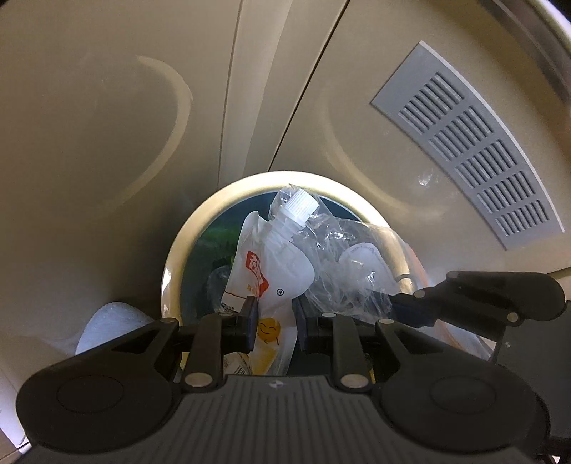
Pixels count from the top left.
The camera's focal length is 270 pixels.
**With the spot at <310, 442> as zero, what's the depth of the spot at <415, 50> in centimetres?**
10.2

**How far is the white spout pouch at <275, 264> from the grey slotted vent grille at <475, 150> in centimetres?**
19.4

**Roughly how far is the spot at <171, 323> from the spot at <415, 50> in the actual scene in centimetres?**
22.9

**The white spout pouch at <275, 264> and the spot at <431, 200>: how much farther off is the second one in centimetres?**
9.6

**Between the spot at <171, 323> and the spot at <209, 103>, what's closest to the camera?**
spot at <171, 323>

